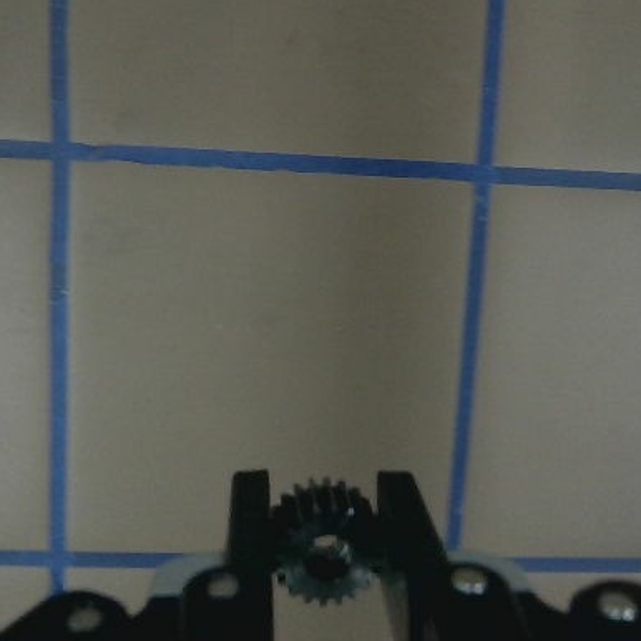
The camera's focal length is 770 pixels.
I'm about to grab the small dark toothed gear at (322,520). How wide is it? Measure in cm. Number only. 1.6
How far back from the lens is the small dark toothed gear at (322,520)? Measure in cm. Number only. 13.8
